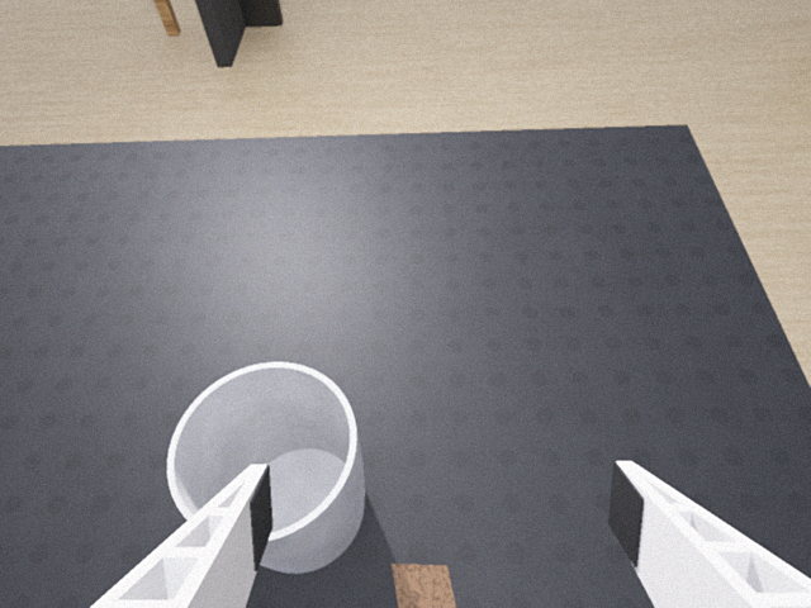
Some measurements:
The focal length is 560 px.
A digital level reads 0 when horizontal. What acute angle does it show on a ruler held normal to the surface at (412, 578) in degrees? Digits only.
41
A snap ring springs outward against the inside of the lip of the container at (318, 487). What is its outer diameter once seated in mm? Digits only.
114
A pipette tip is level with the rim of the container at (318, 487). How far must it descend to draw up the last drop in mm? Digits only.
130
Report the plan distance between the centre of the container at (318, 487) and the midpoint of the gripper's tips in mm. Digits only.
148
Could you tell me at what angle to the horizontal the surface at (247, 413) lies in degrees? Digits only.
87
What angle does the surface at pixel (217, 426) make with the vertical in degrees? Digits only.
2
